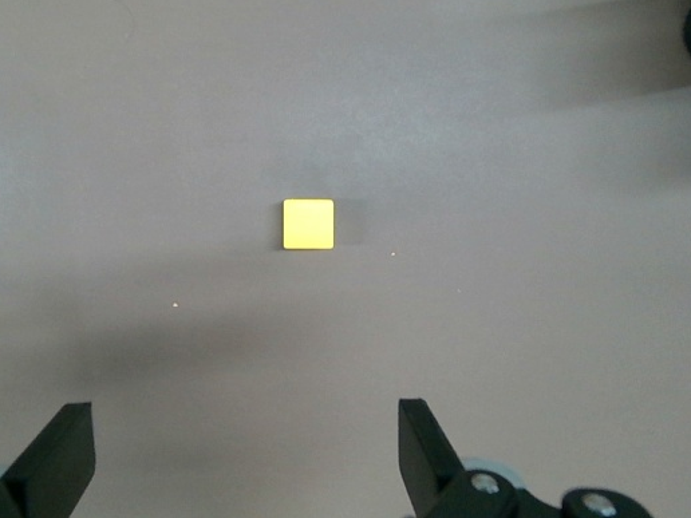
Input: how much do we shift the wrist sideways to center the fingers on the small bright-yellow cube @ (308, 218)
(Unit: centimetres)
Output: 4.2 cm to the right
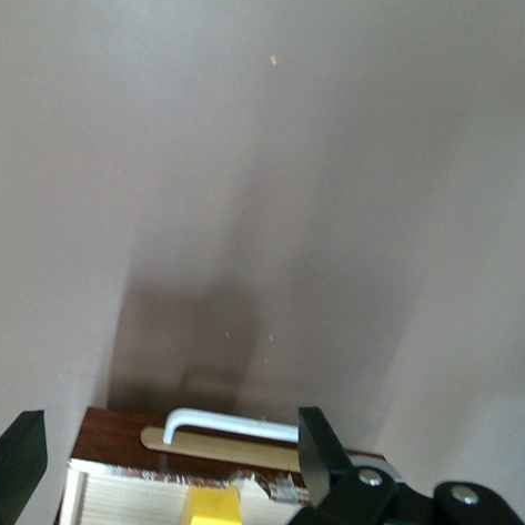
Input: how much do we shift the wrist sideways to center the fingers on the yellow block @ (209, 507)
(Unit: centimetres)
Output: 2.2 cm to the right
